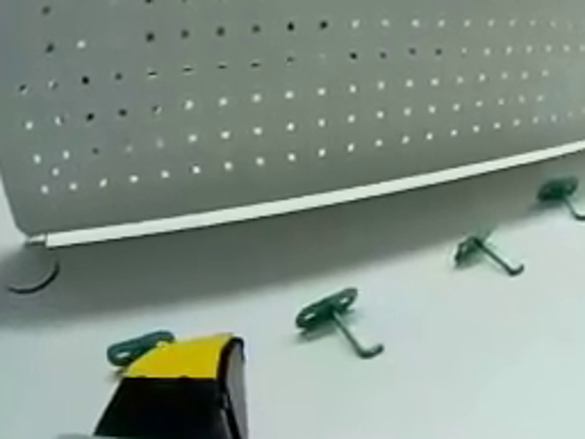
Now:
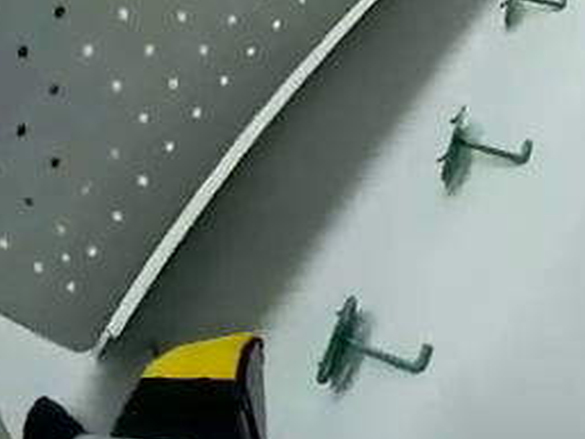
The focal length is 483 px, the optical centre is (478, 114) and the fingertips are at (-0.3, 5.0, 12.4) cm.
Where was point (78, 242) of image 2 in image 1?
[91, 171]
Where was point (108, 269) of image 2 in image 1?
[94, 203]
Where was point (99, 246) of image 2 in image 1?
[109, 182]
